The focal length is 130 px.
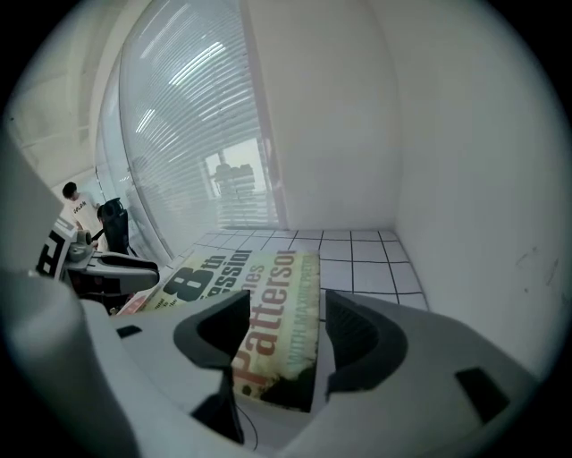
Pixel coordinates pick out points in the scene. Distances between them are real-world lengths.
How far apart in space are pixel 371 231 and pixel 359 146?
190 millimetres

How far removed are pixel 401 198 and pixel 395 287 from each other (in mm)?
189

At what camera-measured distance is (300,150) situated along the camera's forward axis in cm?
26.9

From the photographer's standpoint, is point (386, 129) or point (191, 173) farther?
point (191, 173)

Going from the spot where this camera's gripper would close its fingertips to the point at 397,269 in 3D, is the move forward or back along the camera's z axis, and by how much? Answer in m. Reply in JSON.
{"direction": "forward", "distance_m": 0.076}

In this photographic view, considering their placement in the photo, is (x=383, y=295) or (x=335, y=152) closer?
(x=383, y=295)

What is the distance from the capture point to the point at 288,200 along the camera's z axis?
13.30 inches

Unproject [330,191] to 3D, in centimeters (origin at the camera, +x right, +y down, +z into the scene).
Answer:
(10.2, -8.1, 29.1)

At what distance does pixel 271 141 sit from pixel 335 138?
0.14 m

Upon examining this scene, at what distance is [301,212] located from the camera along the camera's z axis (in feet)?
1.12

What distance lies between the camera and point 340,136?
0.23 meters

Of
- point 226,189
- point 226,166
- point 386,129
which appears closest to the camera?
point 386,129

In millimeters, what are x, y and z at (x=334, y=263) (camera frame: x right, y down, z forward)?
(91, 66, 234)

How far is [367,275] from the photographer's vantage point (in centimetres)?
19.2

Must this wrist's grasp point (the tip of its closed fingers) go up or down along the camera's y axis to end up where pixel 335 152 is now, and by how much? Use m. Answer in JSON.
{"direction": "up", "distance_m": 0.208}

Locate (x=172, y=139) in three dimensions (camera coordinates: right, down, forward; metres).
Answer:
(-0.433, -0.339, 0.369)

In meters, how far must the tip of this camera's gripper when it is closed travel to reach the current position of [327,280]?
0.13

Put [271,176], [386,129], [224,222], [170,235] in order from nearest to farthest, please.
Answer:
1. [386,129]
2. [271,176]
3. [224,222]
4. [170,235]

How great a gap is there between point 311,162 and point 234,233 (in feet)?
1.00

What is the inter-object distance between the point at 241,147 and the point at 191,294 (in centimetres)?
34.8

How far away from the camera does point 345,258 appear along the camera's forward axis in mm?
239

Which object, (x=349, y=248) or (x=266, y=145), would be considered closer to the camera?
(x=349, y=248)

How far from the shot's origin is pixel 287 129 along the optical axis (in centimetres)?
25.4

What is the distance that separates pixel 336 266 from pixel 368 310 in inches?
7.06

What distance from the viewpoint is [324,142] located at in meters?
0.24

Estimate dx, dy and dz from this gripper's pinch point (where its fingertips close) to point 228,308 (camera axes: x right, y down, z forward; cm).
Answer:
(-2.5, -0.7, -4.0)

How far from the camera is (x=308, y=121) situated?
23.2cm
